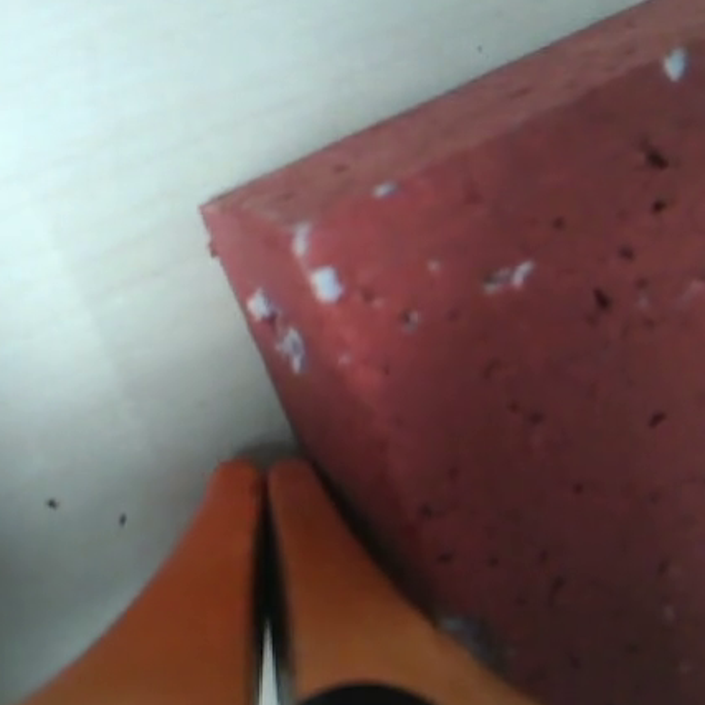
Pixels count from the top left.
Prompt: my fingertips and the brick @ x=514, y=296: how far apart?
Response: 5.9 cm

